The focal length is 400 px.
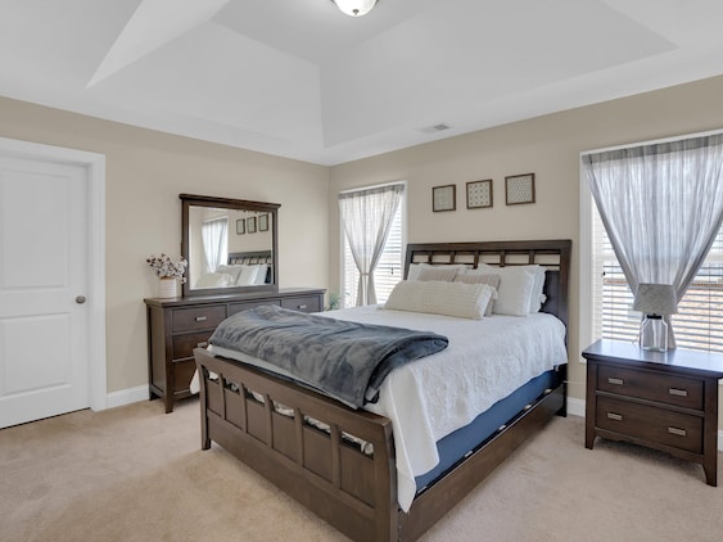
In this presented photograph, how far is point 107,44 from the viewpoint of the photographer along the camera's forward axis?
260 centimetres

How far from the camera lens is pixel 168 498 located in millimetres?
2267

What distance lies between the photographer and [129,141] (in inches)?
146

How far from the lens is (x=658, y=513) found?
80.8 inches

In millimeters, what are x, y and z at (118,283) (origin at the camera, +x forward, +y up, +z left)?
(3687, -109, 2173)

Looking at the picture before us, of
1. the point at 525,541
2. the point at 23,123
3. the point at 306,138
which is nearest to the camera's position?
the point at 525,541

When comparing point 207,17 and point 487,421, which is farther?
point 207,17

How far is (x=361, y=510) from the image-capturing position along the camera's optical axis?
5.71 feet

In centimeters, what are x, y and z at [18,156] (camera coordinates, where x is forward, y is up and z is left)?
(323, 90, 267)

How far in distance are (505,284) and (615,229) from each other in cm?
92

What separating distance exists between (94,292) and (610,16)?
4.33m

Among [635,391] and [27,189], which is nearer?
[635,391]

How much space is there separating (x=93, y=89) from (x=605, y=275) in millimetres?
4224

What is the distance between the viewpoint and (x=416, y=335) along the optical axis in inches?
76.5

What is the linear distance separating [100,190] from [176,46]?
141cm

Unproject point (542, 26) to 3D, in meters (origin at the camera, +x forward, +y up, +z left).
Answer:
(2.59, 1.59, -1.18)

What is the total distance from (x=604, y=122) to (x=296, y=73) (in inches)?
103

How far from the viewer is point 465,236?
408 cm

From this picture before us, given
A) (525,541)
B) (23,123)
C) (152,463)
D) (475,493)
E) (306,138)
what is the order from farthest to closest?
(306,138) > (23,123) > (152,463) > (475,493) > (525,541)

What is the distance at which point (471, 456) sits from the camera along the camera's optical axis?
6.84 feet

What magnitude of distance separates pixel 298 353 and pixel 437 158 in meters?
2.98

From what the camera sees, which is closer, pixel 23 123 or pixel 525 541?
pixel 525 541

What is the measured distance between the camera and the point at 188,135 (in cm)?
406
